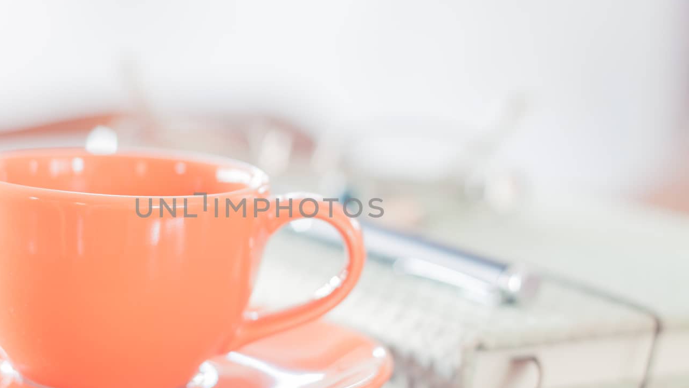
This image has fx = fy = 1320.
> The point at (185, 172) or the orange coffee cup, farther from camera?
The point at (185, 172) is further.
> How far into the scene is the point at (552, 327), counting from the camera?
Roughly 35.4 cm from the viewpoint.
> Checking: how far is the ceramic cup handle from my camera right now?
Estimated at 35.2 cm.
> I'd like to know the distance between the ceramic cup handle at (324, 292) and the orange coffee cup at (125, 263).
I'd say 6.0 cm.
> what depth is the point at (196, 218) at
Roughly 32.4 cm.
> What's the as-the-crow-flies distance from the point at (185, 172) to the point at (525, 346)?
My estimate is 10.6 cm.
